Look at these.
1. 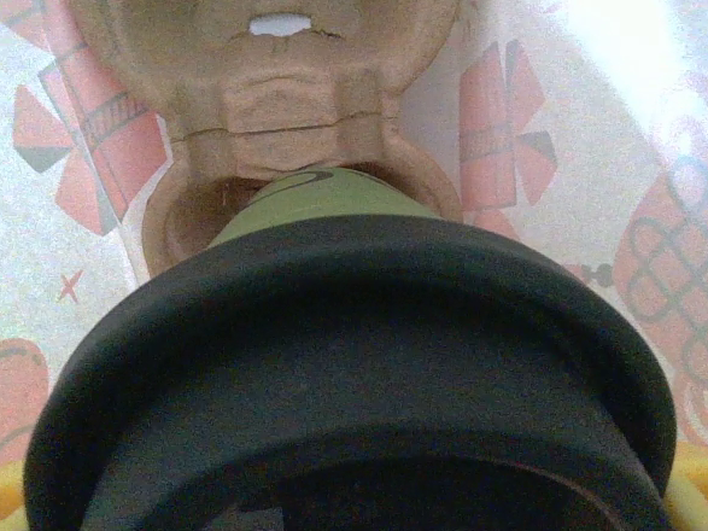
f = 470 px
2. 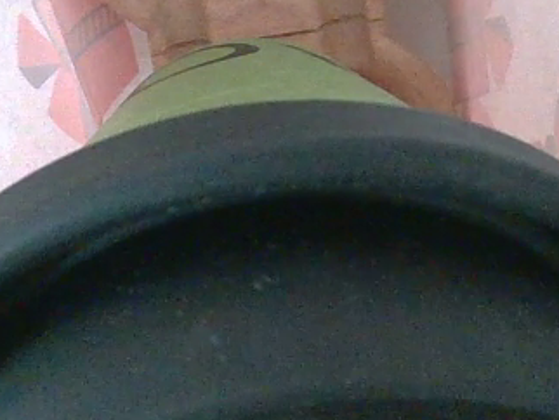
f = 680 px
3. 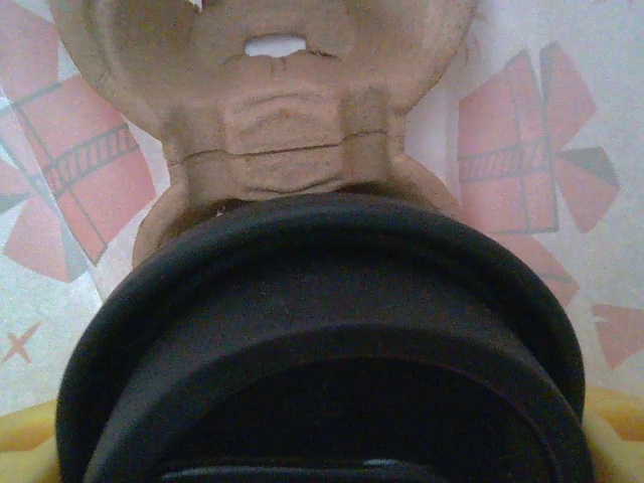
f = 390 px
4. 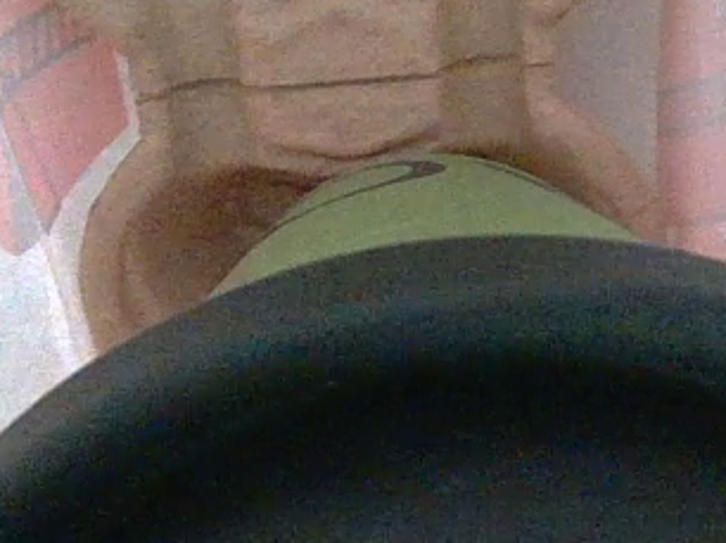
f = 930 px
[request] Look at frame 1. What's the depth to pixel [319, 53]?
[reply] 148 mm
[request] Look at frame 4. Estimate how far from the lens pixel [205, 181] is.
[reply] 153 mm
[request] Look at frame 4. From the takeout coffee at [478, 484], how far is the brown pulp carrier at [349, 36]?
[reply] 110 mm
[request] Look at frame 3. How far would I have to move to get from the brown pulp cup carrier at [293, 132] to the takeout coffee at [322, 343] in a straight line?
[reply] 69 mm
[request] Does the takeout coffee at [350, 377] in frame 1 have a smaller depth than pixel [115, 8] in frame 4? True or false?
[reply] true
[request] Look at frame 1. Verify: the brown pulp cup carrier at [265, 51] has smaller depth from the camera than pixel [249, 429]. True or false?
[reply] false
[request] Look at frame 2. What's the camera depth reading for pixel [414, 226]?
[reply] 58 mm
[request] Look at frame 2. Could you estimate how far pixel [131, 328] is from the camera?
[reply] 52 mm
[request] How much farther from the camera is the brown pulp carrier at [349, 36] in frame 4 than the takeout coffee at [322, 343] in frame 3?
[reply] 95 mm
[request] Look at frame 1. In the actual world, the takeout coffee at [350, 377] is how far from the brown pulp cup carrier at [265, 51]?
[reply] 132 mm
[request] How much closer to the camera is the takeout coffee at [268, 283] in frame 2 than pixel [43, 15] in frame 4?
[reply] 108 mm
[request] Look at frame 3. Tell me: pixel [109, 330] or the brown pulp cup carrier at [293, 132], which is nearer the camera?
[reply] pixel [109, 330]
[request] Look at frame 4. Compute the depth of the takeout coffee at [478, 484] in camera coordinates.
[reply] 48 mm
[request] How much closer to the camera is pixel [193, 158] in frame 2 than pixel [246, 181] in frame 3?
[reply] 53 mm
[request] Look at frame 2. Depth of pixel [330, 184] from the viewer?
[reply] 54 mm
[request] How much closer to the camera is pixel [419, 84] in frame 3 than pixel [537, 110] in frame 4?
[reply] 41 mm
